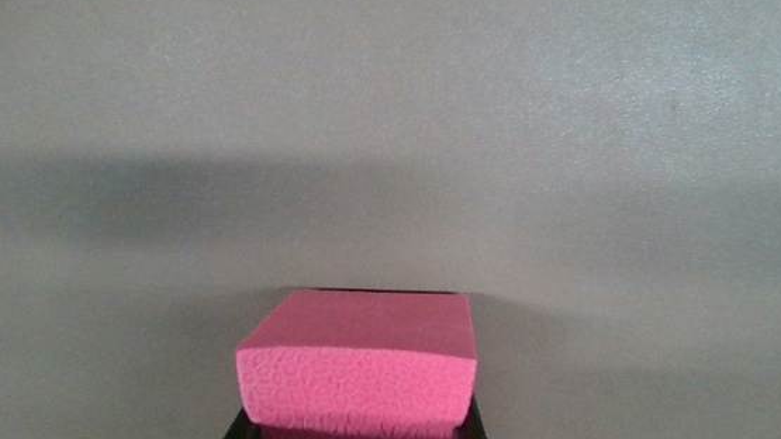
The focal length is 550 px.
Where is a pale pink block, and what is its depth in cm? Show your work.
Location: (339, 362)
Opposite edges: (236, 360), (474, 367)
Size in the image = sqrt((474 - 236)**2 + (367 - 360)**2) = 238 px
Real size ~ 5.7 cm
Depth = focal length * real size / size in the image = 550 * 5.7 / 238 = 13.2 cm
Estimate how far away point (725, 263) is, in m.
0.186
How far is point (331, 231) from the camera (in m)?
0.195
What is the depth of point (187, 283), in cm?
20.1
